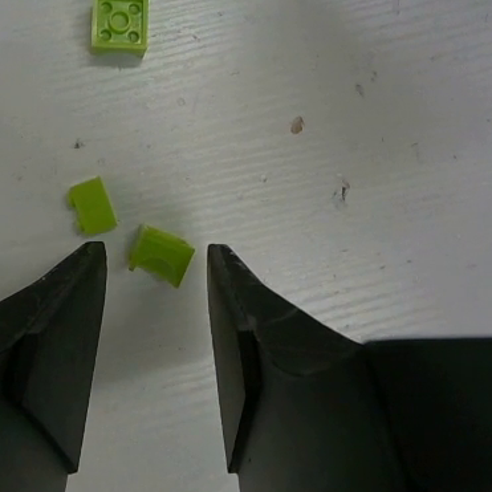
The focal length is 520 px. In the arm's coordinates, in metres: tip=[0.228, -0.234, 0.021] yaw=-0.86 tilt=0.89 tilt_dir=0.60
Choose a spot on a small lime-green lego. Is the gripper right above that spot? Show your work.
Small lime-green lego: pixel (161, 251)
Where the gripper would land: (163, 254)
Error right in the picture ≈ -0.001 m
Error up in the picture ≈ 0.001 m
Picture right, in the arm's axes = (cos(yaw), sin(yaw)) = (cos(-0.86), sin(-0.86)) = (0.652, -0.758)
Picture up, in the arm's axes = (-sin(yaw), cos(yaw)) = (0.758, 0.652)
Move = error right × picture right + error up × picture up = -0.001 × (0.652, -0.758) + 0.001 × (0.758, 0.652) = (0.000, 0.001) m
New position = tip + move = (0.228, -0.234) + (0.000, 0.001) = (0.228, -0.233) m
Length of the move = √(0.000² + 0.001²) = 0.001 m
Lined up (within 0.02 m)? 0.001 < 0.02, so yes
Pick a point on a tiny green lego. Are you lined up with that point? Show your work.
Tiny green lego: pixel (120, 12)
Where the gripper would land: (163, 254)
Error right in the picture ≈ -0.012 m
Error up in the picture ≈ 0.069 m
Picture right, in the arm's axes = (cos(yaw), sin(yaw)) = (cos(-0.86), sin(-0.86)) = (0.652, -0.758)
Picture up, in the arm's axes = (-sin(yaw), cos(yaw)) = (0.758, 0.652)
Move = error right × picture right + error up × picture up = -0.012 × (0.652, -0.758) + 0.069 × (0.758, 0.652) = (0.044, 0.054) m
New position = tip + move = (0.228, -0.234) + (0.044, 0.054) = (0.272, -0.180) m
Length of the move = √(0.044² + 0.054²) = 0.070 m
Lined up (within 0.02 m)? 0.070 ≥ 0.02, so no
